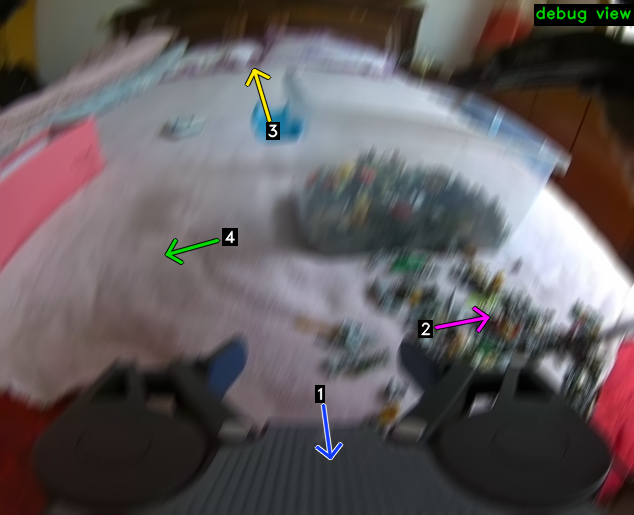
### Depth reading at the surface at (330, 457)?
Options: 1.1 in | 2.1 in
2.1 in

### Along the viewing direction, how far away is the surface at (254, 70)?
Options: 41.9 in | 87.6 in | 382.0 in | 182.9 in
41.9 in

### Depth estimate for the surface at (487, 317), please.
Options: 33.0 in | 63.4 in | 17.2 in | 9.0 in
9.0 in

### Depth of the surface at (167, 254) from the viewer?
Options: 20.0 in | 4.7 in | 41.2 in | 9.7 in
9.7 in

